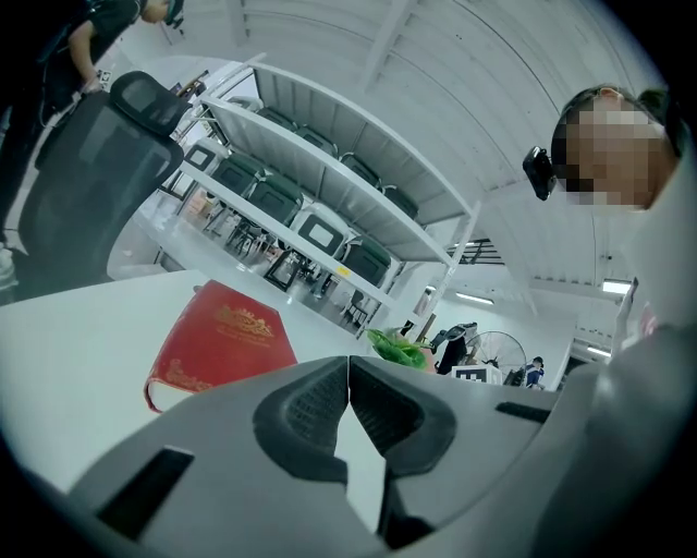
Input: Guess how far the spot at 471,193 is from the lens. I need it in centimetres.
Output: About 171.7 cm.
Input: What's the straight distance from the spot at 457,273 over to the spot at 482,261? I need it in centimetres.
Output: About 80.5 cm.
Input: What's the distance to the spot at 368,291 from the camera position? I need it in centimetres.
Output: About 84.4 cm.
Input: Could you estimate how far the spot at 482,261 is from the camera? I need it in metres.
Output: About 3.883 m.
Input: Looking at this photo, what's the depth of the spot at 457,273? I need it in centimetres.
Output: About 439.7 cm.
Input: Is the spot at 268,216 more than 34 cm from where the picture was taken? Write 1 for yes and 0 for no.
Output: 1
